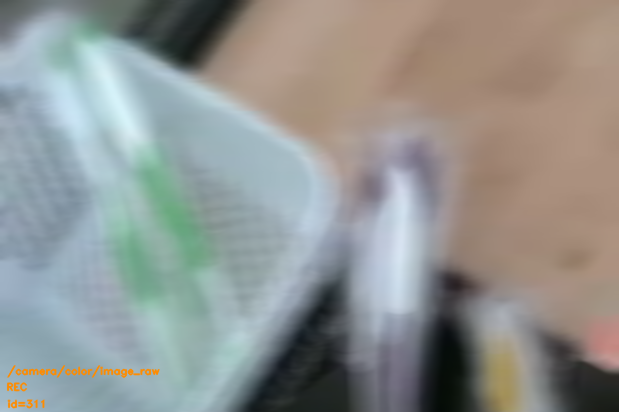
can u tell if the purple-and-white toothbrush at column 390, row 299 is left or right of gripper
left
